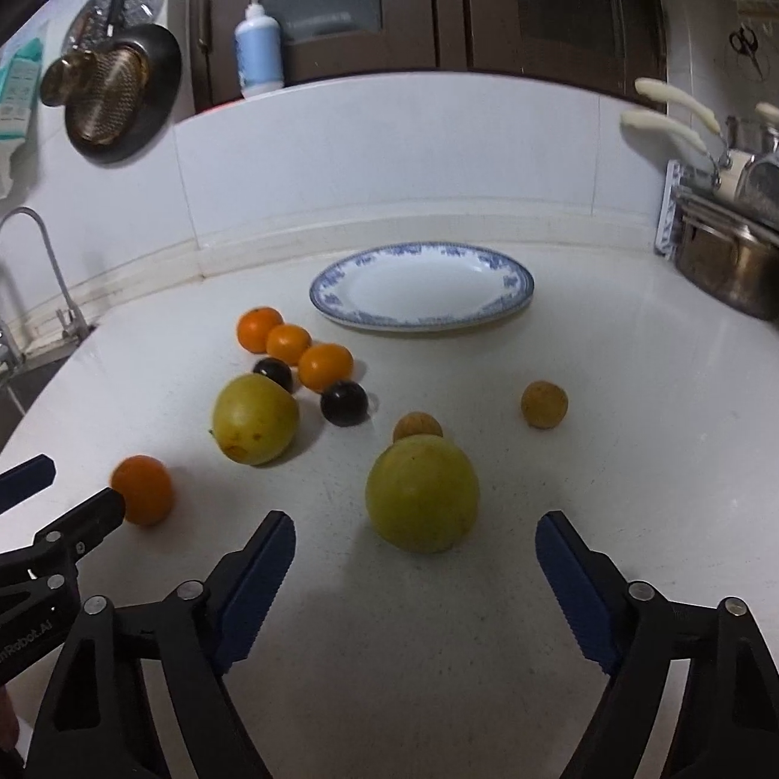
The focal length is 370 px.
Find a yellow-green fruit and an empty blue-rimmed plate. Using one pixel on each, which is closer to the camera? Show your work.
Yellow-green fruit: pixel (422, 492), depth ≈ 13.3 cm
Empty blue-rimmed plate: pixel (522, 280), depth ≈ 33.4 cm
Comparison: 13.3 < 33.4
Answer: yellow-green fruit
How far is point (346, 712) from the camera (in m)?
0.102
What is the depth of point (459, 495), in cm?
13.6
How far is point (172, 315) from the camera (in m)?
0.371
